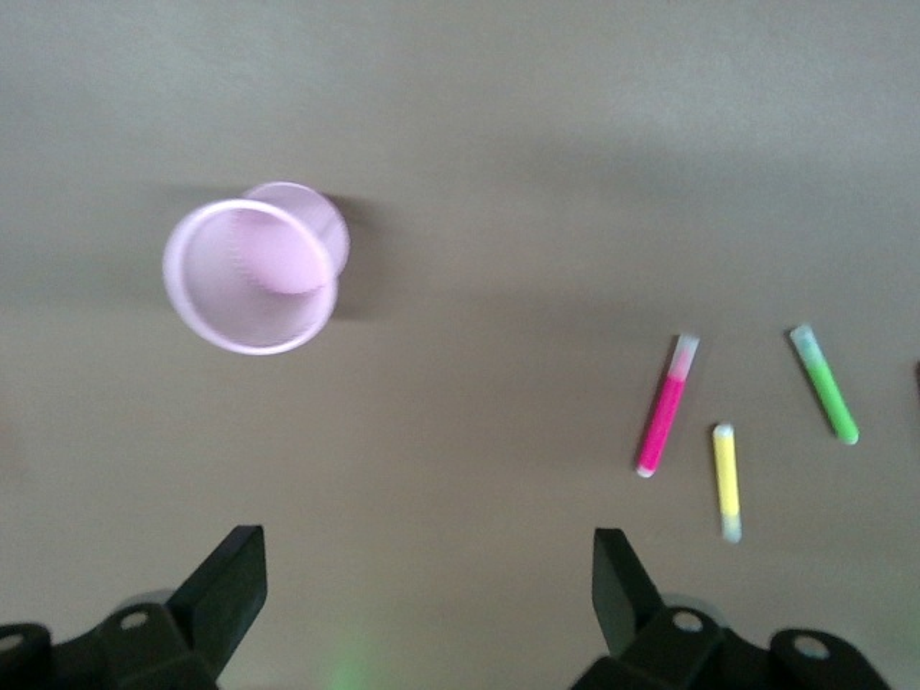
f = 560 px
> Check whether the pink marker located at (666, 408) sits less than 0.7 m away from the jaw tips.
Yes
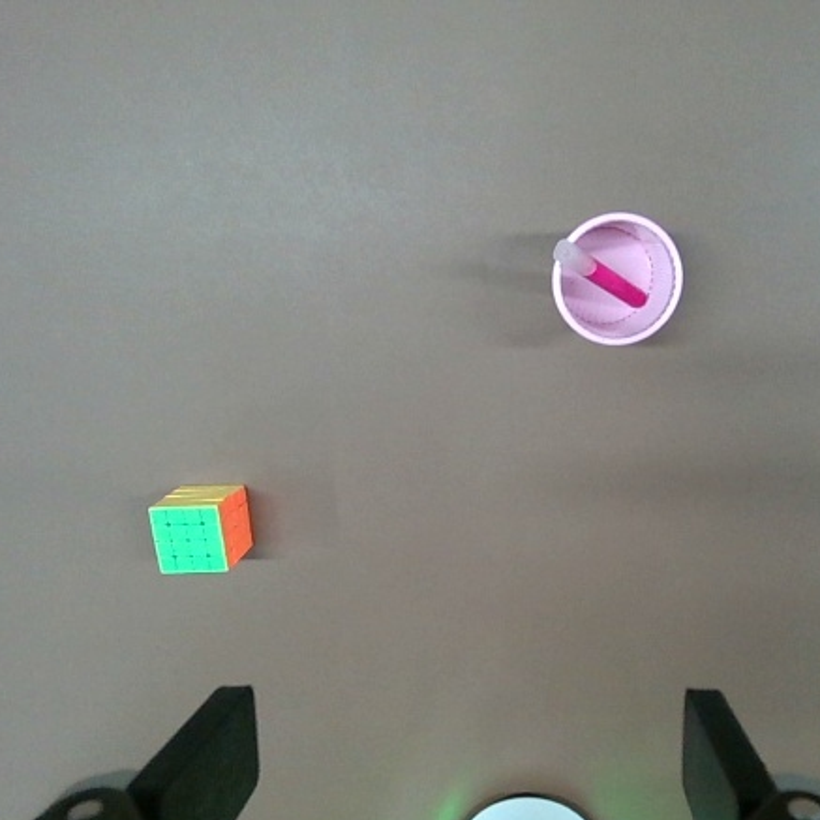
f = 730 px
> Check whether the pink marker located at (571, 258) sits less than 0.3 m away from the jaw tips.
No
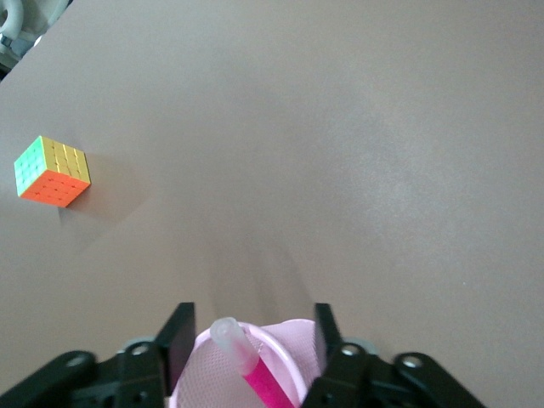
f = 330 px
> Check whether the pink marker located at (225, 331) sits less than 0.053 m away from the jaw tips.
Yes
